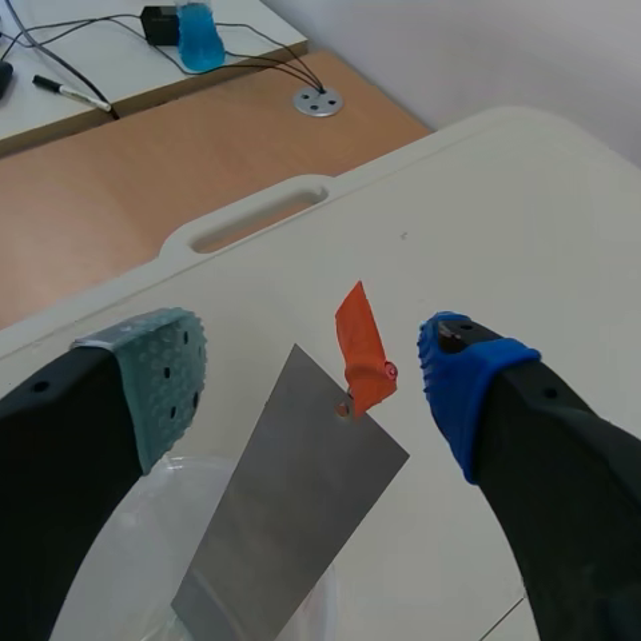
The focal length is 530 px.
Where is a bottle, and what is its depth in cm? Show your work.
Pixel: (199, 46)
Opposite edges: (179, 36), (217, 35)
Apparent span = √((217 - 179)² + (36 - 35)²) = 38 px
Actual span ≈ 5.6 cm
Distance = focal length · actual span / apparent span = 530 · 5.6 / 38 = 78.1 cm
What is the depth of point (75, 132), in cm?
72.1
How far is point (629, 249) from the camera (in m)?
0.354
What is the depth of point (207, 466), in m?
0.257
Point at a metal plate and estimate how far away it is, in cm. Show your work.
Pixel: (315, 103)
Opposite edges: (294, 102), (342, 102)
Apparent span = 342 - 294 = 48 px
Actual span ≈ 7.2 cm
Distance = focal length · actual span / apparent span = 530 · 7.2 / 48 = 79.5 cm
